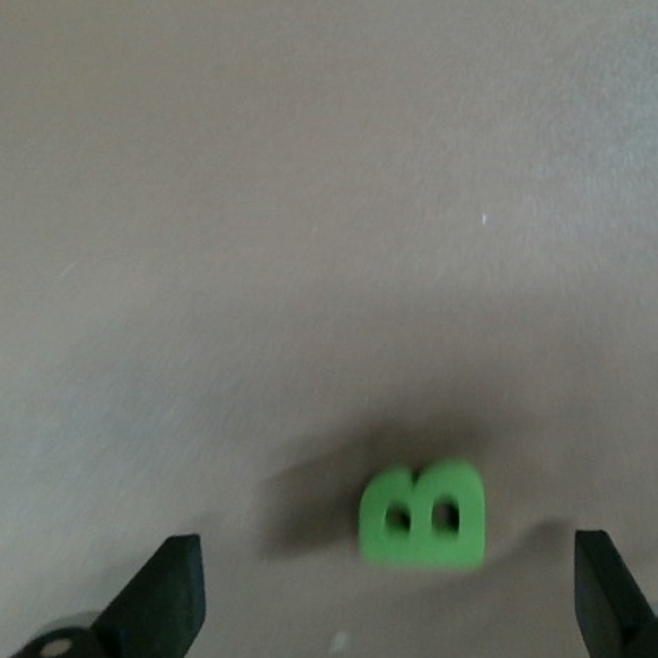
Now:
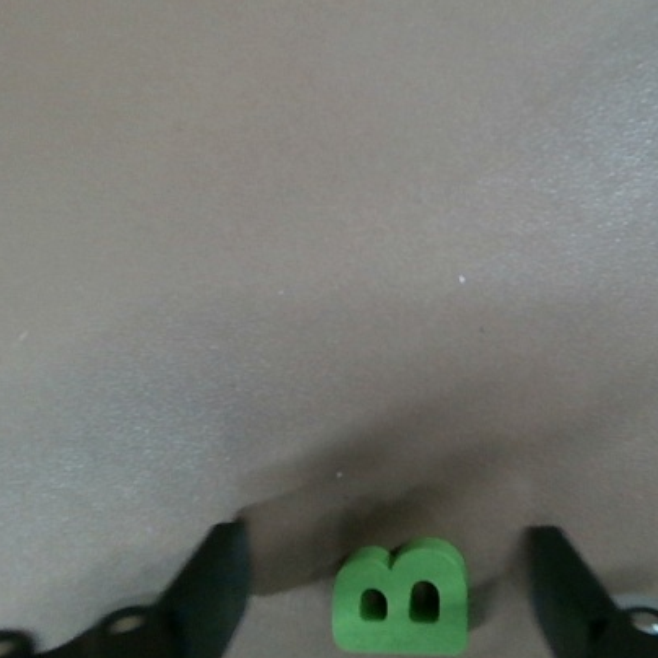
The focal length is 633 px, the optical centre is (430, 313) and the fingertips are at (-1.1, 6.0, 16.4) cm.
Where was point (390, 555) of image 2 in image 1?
[414, 472]
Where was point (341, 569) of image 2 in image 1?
[367, 486]
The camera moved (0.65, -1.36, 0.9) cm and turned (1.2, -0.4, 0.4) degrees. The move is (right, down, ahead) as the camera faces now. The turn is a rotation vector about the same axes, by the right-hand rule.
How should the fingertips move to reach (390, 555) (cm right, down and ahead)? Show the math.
Match in image 1: (414, 472)
Lens distortion: small
Without the rotation = (414, 472) rotated by (-1.2, 0.4, -0.4) degrees = (420, 486)
Parallax in y = 486 − 555 = -69 px
Pixels from centre = 486 − 313 = 173 px
Depth = (focal length × move down − pixels from centre × move ahead) ÷ parallax = (633 × (-1.36) − 173 × 0.9) ÷ (-69) = (-860.88 − 155.7) ÷ (-69) = -1016.58 ÷ (-69) = 14.7 cm
Right of the camera = (x − centre x) × depth ÷ focal length = (390 − 430) × 14.7 ÷ 633 = -0.9 cm
Down from the camera = (y − centre y) × depth ÷ focal length = (555 − 313) × 14.7 ÷ 633 = 5.6 cm
Offset = (right, down, depth) − fingertips = (-0.9, 5.6, 14.7) − (-1.1, 6.0, 16.4) = (0.2, -0.4, -1.7) cm
Would closing now pinch that exact spot? yes
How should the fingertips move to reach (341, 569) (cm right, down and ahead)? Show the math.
Match in image 1: (367, 486)
Lens distortion: small
Without the rotation = (367, 486) rotated by (-1.2, 0.4, -0.4) degrees = (372, 501)
Parallax in y = 501 − 569 = -68 px
Pixels from centre = 501 − 313 = 188 px
Depth = (focal length × move down − pixels from centre × move ahead) ÷ parallax = (633 × (-1.36) − 188 × 0.9) ÷ (-68) = (-860.88 − 169.2) ÷ (-68) = -1030.08 ÷ (-68) = 15.1 cm
Right of the camera = (x − centre x) × depth ÷ focal length = (341 − 430) × 15.1 ÷ 633 = -2.1 cm
Down from the camera = (y − centre y) × depth ÷ focal length = (569 − 313) × 15.1 ÷ 633 = 6.1 cm
Offset = (right, down, depth) − fingertips = (-2.1, 6.1, 15.1) − (-1.1, 6.0, 16.4) = (-1.0, 0.1, -1.3) cm
Would closing now pinch that exact spot? yes
